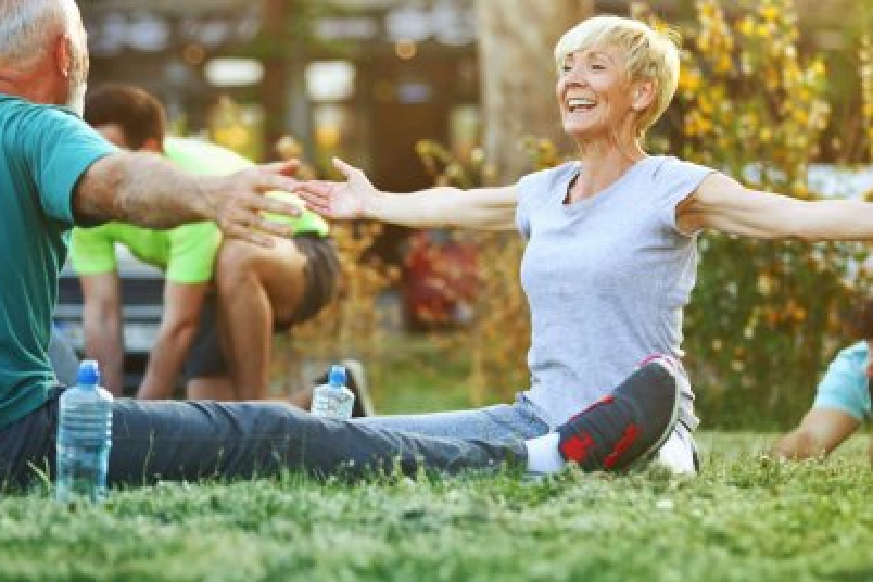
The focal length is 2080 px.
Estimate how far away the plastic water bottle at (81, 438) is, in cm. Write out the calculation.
Endpoints: (89, 360), (80, 496)
Actual size ≈ 34.6 cm
Apparent size = √((89 − 80)² + (496 − 360)²) = 136 px
Distance = focal length × actual size ÷ apparent size = 2080 × 34.6 ÷ 136 = 529.2 cm
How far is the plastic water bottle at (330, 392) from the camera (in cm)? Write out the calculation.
Endpoints: (335, 364), (335, 419)
Actual size ≈ 19.3 cm
Apparent size = 419 − 364 = 55 px
Distance = focal length × actual size ÷ apparent size = 2080 × 19.3 ÷ 55 = 729.9 cm
